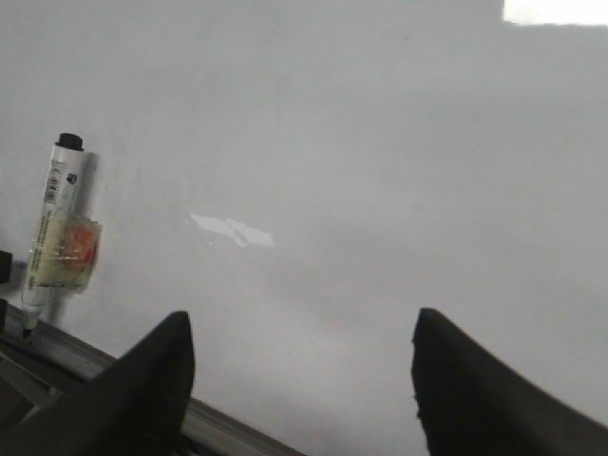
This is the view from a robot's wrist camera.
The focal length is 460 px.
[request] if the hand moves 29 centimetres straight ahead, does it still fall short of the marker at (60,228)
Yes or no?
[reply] no
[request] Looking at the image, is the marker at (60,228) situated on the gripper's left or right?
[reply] left
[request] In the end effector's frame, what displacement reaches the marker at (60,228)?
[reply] 15.0 centimetres left; 3.6 centimetres down; 17.0 centimetres forward
